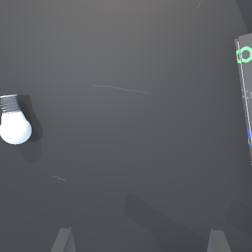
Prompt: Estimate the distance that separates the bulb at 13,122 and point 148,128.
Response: 9.1 cm

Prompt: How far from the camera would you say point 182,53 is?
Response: 12.8 cm

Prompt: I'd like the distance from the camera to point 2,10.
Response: 14.8 cm

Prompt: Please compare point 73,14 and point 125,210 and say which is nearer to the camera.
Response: point 73,14

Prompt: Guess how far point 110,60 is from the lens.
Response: 13.9 cm

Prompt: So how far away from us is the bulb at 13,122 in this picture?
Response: 14.7 cm

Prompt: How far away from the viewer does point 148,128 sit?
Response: 14.3 cm

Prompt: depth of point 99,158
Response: 15.7 cm

